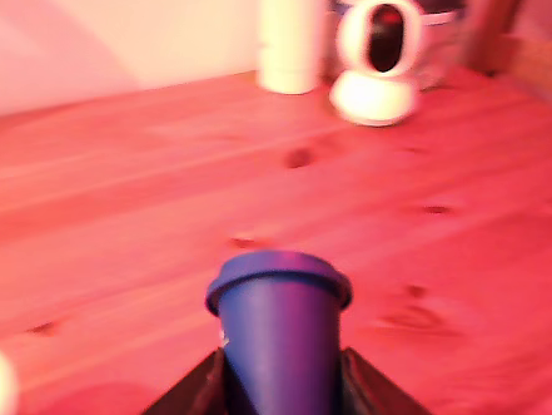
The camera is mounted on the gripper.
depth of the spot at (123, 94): 0.637 meters
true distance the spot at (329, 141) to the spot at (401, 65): 0.095 meters
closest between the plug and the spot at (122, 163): not in the image
